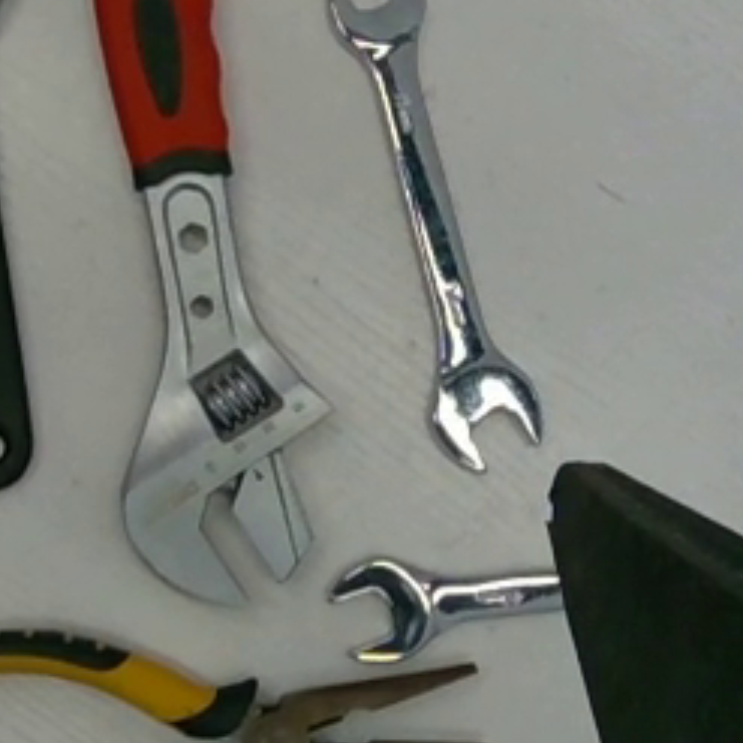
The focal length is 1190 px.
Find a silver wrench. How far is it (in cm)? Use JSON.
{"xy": [476, 383], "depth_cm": 34.4}
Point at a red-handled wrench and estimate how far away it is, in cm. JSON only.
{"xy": [230, 404], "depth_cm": 33.3}
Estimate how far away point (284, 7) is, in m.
0.36
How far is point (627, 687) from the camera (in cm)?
12.3
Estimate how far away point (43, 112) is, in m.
0.36
